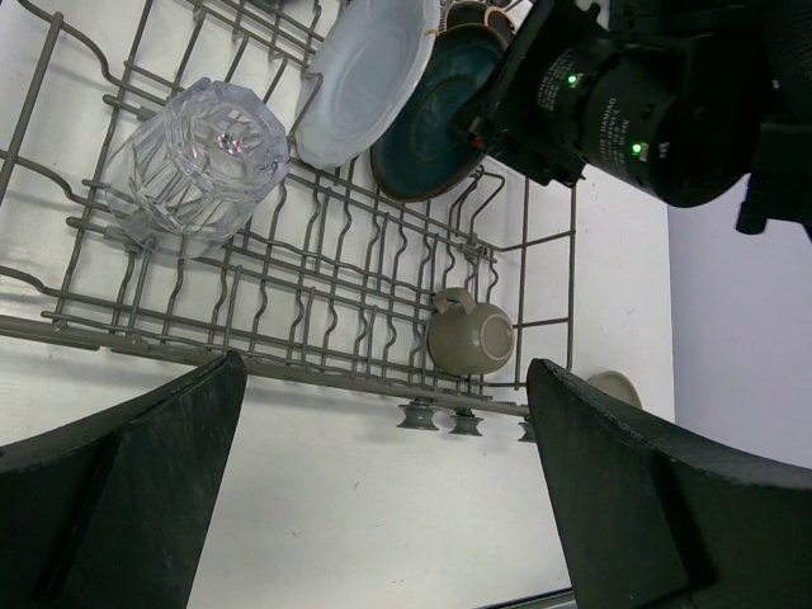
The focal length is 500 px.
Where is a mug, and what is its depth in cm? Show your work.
Position in the image: (470, 333)
Opposite edges: (428, 331), (513, 331)
Apparent size = 513 − 428 = 85 px
Physical size ≈ 7.4 cm
Depth = focal length × physical size / apparent size = 500 × 7.4 / 85 = 43.5 cm
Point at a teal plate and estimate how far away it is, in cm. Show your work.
Position in the image: (419, 159)
Opposite edges: (399, 199), (498, 34)
Apparent size = √((498 − 399)² + (199 − 34)²) = 192 px
Physical size ≈ 13.5 cm
Depth = focal length × physical size / apparent size = 500 × 13.5 / 192 = 35.2 cm
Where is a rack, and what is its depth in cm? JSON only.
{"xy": [320, 291], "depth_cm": 38.8}
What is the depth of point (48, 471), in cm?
6.9
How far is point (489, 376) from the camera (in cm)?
49.6
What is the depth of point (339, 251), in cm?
40.3
